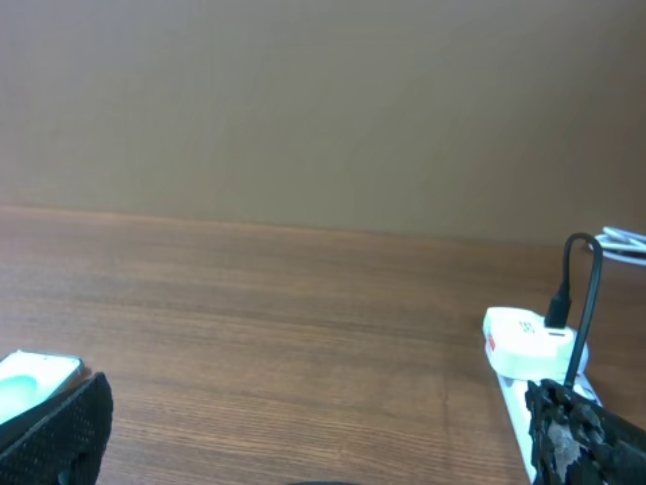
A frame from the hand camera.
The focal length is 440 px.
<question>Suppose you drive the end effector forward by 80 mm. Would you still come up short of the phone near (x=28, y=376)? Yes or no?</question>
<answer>Yes</answer>
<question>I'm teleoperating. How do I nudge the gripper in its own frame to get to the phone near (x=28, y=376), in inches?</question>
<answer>9.1 in left, then 6.5 in down, then 7.5 in forward</answer>
